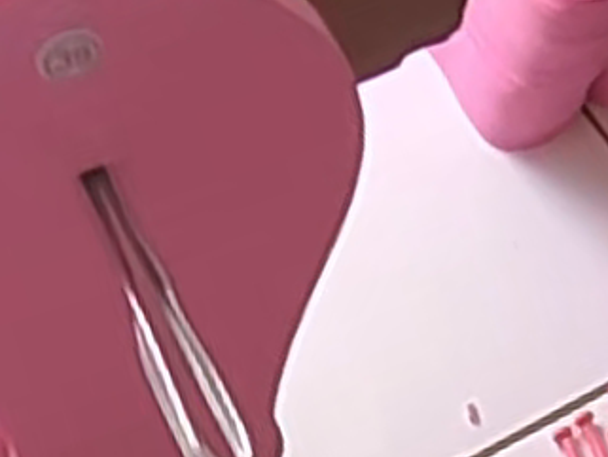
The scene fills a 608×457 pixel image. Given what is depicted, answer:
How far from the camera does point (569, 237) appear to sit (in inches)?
36.25

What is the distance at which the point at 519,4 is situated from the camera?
77.7 centimetres

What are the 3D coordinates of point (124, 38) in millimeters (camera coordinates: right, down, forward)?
(-30, -31, 226)

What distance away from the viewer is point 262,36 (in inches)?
9.65

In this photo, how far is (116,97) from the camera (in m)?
0.237

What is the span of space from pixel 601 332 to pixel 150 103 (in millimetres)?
717

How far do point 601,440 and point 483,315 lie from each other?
0.169 metres

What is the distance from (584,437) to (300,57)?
59.9 centimetres

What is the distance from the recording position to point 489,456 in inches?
31.87

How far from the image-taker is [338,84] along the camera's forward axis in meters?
0.269

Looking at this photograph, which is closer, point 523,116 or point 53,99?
point 53,99

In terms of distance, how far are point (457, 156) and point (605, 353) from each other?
0.551 ft

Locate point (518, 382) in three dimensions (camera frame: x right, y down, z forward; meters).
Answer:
(0.149, 0.107, 0.947)

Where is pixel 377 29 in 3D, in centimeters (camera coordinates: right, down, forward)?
(1.6, -4.4, 29.8)

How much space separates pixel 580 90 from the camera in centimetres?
86.4

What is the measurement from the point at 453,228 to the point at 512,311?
0.232ft

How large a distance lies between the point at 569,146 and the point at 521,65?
0.422 feet

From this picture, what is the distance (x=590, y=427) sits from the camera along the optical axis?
0.812 m

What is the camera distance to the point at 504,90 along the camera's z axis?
2.852 ft
